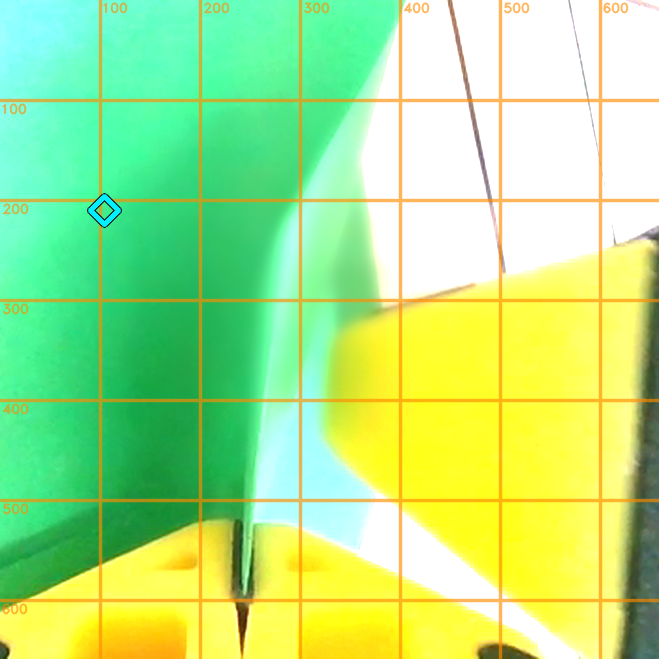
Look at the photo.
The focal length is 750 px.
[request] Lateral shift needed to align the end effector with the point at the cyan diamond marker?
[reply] 0.019 m left
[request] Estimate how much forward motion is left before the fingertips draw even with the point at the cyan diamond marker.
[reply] 0.026 m
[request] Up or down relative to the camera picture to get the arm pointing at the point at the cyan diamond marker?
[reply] Up
